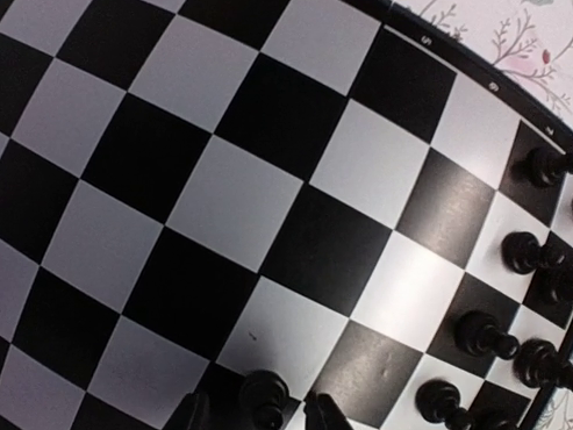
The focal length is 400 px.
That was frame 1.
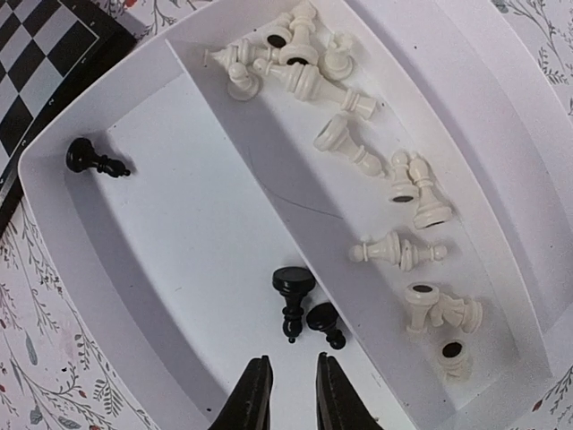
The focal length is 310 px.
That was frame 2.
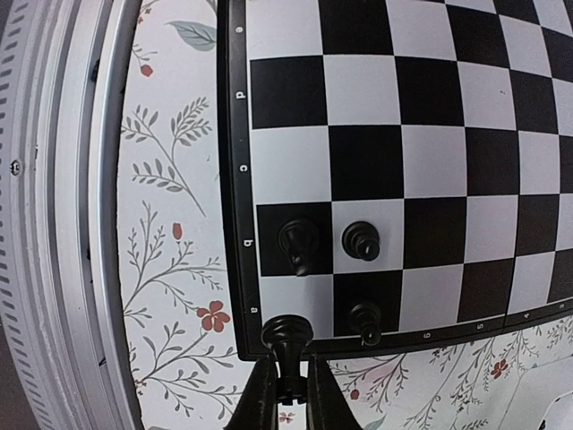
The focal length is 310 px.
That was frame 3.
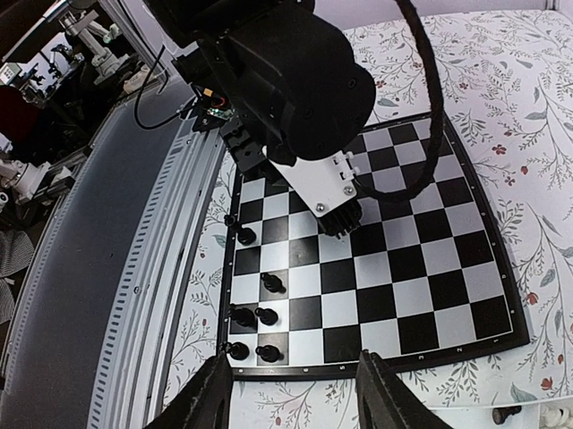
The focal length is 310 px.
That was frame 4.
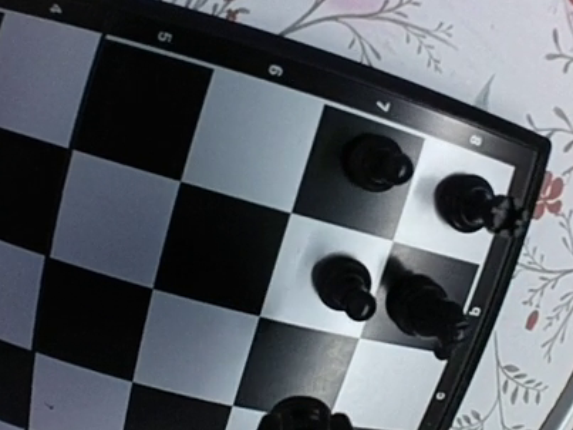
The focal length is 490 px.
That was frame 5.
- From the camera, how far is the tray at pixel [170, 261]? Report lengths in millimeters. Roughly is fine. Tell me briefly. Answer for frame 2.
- Depth: 146 mm.
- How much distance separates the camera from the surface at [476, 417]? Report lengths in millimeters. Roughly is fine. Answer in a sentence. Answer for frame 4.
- Its depth is about 171 mm.
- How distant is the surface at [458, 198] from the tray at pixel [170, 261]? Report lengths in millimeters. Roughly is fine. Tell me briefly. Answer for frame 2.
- 149 mm or so.
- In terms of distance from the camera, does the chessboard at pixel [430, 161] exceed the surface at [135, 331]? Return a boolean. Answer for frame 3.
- False
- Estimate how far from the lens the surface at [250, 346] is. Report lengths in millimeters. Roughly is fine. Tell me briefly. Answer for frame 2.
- About 144 mm from the camera.
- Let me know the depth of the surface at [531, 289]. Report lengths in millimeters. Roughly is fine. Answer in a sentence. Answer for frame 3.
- The surface at [531, 289] sits about 125 mm away.
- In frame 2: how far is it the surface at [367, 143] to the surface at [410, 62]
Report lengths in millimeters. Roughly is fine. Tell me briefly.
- Around 58 mm.
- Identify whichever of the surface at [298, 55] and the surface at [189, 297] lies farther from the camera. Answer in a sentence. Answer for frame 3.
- The farther one is the surface at [189, 297].
